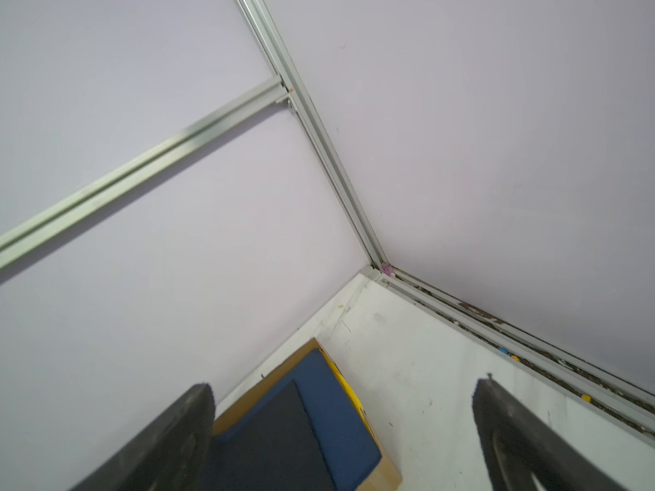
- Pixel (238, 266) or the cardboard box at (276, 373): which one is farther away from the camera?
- pixel (238, 266)
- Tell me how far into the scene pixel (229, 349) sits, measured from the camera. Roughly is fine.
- 56 cm
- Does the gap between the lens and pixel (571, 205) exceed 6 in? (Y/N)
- Y
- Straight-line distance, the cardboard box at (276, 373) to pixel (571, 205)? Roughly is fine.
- 43 cm
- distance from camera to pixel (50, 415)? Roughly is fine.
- 45 cm
